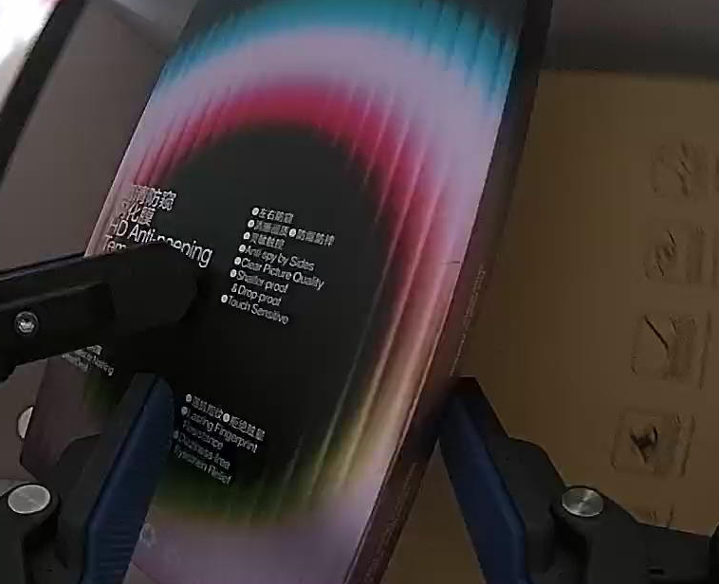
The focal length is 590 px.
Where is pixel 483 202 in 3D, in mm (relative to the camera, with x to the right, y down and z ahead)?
(22, -15, 99)

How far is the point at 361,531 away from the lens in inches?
3.80

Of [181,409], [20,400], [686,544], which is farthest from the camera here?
[20,400]

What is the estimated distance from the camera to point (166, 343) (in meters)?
0.121

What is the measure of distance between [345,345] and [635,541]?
5.9cm

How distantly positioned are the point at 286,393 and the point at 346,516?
0.99 inches

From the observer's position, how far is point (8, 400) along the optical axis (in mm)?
220

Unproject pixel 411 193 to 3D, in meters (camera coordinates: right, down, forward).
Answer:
(0.009, -0.017, 0.103)

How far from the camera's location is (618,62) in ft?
0.548

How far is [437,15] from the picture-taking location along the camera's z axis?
4.23 inches

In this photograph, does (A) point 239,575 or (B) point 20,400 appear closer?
(A) point 239,575

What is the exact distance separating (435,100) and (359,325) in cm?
4.4

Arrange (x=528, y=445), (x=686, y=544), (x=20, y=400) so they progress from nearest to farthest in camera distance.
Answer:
(x=686, y=544), (x=528, y=445), (x=20, y=400)

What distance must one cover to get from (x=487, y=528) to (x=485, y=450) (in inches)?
0.54

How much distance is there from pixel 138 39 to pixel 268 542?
0.729 ft

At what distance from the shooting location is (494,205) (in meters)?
0.103

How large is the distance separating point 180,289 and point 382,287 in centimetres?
4.2

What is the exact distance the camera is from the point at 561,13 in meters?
0.157

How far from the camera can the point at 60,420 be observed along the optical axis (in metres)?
0.133

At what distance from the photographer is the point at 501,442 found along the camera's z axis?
9.7 cm

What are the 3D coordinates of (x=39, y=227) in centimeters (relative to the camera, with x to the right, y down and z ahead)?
(-13.7, -2.6, 22.3)

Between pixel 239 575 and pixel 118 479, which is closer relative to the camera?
pixel 118 479
